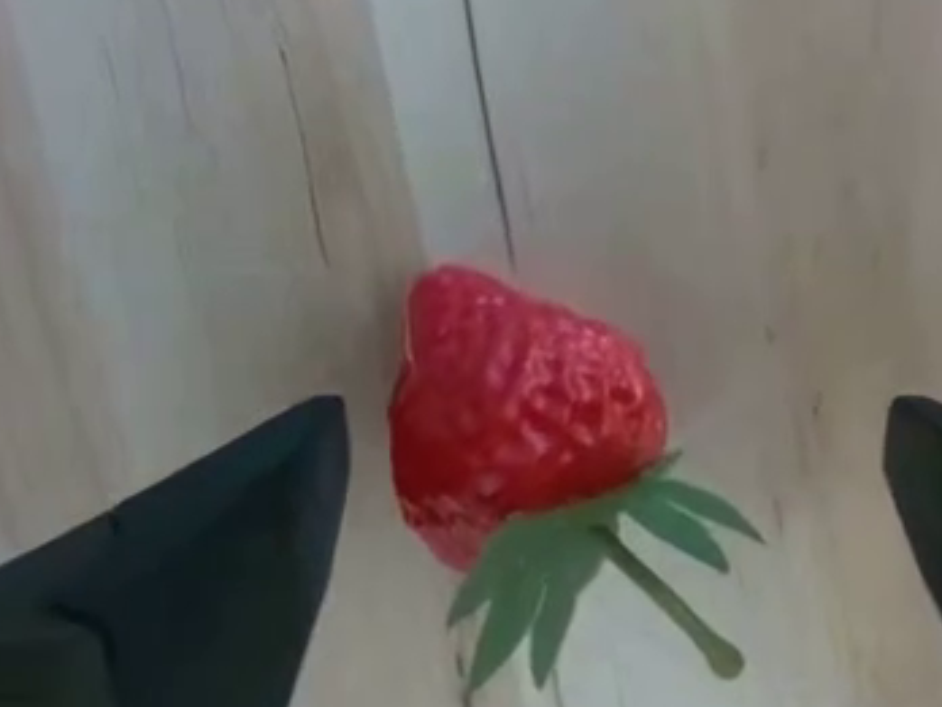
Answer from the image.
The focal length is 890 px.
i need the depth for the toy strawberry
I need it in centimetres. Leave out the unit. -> 8.6
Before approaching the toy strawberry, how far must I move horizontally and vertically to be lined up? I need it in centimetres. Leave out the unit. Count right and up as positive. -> (-1.3, 1.4)
